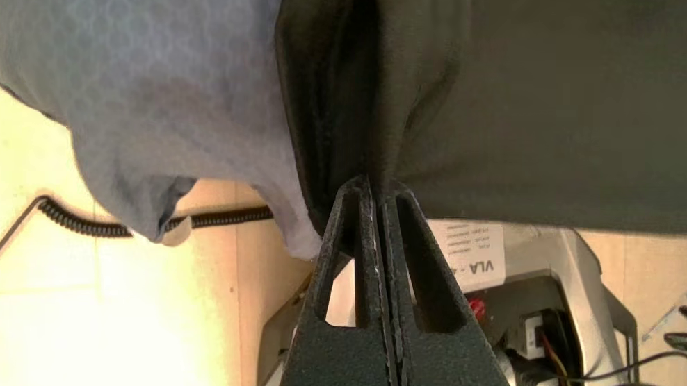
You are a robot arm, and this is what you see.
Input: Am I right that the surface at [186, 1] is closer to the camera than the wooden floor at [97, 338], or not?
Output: Yes
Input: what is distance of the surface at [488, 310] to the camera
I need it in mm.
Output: About 560 mm
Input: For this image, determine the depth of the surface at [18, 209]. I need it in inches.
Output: About 23.4 in
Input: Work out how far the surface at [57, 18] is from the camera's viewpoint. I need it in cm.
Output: About 16.1 cm
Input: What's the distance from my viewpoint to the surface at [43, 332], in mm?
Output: About 608 mm
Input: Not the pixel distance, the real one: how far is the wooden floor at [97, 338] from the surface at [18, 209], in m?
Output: About 0.207 m
